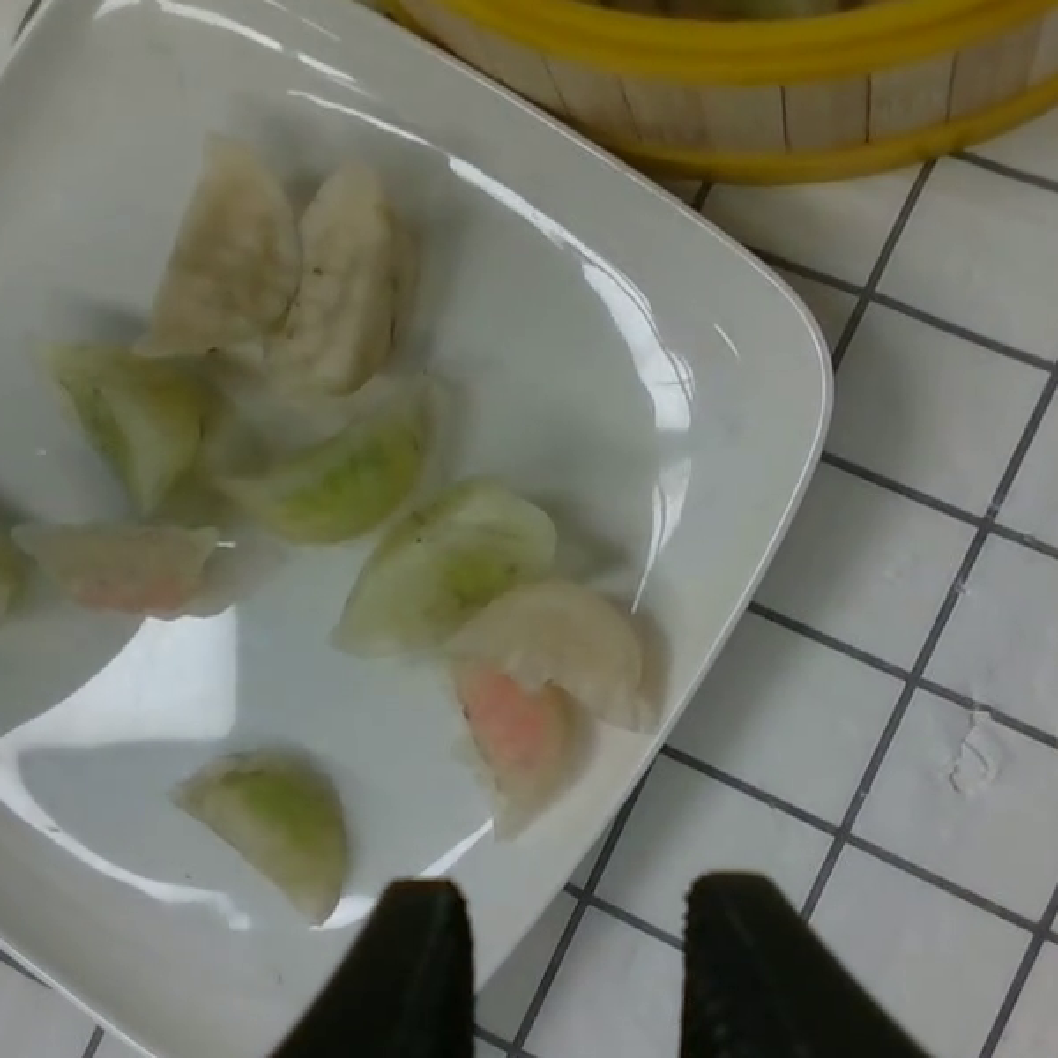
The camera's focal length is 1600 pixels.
In the real world, the longest dimension of the pale dumpling at <237, 256> is about 52 millimeters.
The breadth of the pale dumpling at <237, 256> is about 33 millimeters.
The estimated distance from the pale dumpling at <237, 256> to the white plate at <619, 348> is 98 millimeters.
